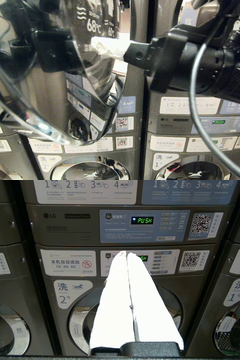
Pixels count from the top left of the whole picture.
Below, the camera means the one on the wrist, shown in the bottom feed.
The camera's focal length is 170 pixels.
Tell me the distance from the viewpoint to the control panels near <142, 226>. Answer in cm. Tell me briefly.
Answer: From the lens, the control panels near <142, 226> is about 53.5 centimetres away.
What does the control panels near <142, 226> measure lengthwise? Answer in cm. Tell me briefly.
Answer: The object referred to as the control panels near <142, 226> is roughly 28.3 centimetres long.
In this image, is the control panels near <142, 226> narrower than 8 centimetres? (Y/N)
Answer: N.
